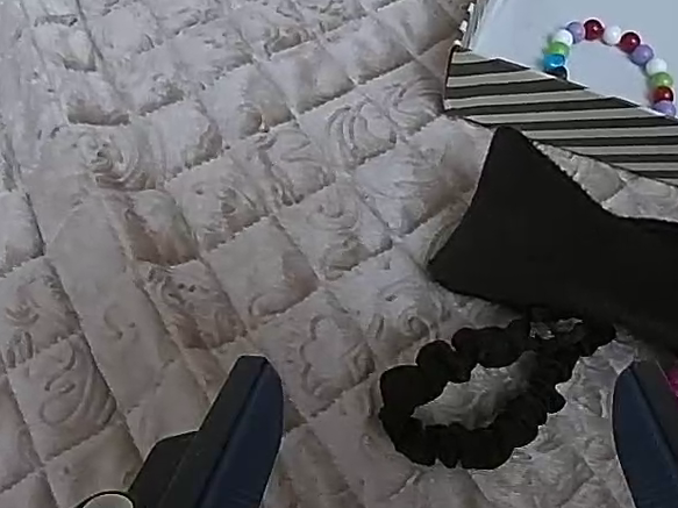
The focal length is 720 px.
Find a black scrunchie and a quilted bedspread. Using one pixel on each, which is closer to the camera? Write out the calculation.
Black scrunchie: pixel (554, 350), depth ≈ 21.3 cm
Quilted bedspread: pixel (107, 141), depth ≈ 25.9 cm
Comparison: 21.3 < 25.9
Closer: black scrunchie
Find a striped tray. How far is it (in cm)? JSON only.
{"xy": [495, 93], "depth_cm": 27.4}
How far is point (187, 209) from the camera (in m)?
0.25
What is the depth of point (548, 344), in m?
0.21
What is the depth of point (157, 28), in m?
0.30
